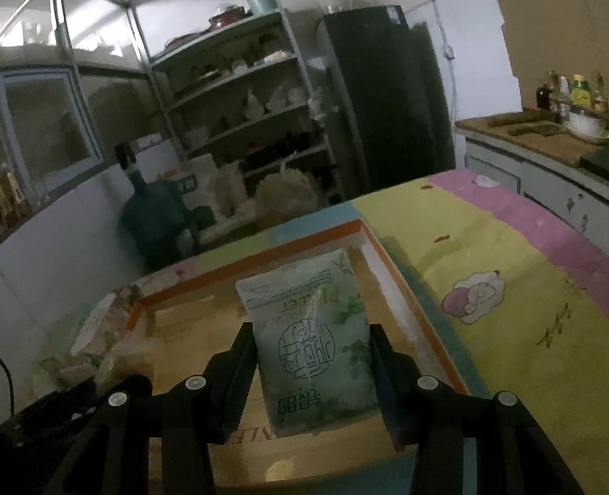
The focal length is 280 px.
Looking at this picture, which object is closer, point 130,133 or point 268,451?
point 268,451

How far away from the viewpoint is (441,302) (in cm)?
19.8

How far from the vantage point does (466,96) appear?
1358 millimetres

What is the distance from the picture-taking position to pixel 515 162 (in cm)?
65.2

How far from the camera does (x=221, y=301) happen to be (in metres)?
0.296

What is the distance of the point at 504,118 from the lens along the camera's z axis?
0.751 m

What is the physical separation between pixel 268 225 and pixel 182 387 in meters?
0.942

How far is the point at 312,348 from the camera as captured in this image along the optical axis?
102mm

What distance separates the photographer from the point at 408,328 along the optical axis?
18.5cm

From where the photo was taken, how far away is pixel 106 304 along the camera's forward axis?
0.922 ft

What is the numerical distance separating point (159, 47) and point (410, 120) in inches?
80.30

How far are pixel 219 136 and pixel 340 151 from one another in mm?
891

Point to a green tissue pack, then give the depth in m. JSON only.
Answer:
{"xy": [314, 346], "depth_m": 0.102}

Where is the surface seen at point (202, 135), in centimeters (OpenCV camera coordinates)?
(-72.1, -78.7, 173.1)

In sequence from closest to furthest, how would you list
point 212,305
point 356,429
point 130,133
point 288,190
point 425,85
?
point 356,429
point 212,305
point 288,190
point 130,133
point 425,85

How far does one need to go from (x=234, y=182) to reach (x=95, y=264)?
844mm

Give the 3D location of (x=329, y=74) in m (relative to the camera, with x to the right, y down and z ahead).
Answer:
(0.169, -1.281, 1.738)
